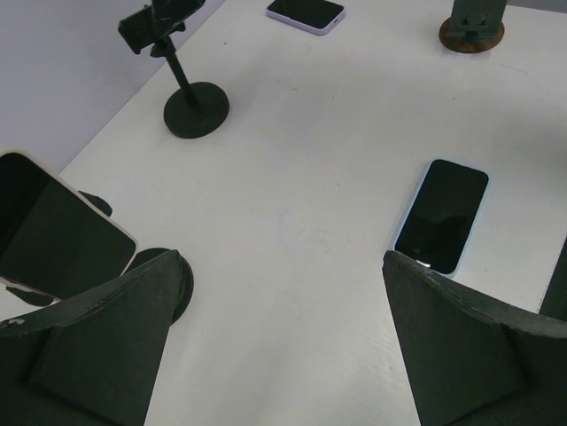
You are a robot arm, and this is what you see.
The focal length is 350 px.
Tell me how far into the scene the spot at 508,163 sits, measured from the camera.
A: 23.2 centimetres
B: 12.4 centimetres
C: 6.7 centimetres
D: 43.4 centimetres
D: 43.4 centimetres
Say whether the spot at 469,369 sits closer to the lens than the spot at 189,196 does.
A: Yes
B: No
A: Yes
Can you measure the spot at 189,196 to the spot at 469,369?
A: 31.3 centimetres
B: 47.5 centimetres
B: 47.5 centimetres
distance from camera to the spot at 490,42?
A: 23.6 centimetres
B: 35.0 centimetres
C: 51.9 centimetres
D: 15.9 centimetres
C: 51.9 centimetres
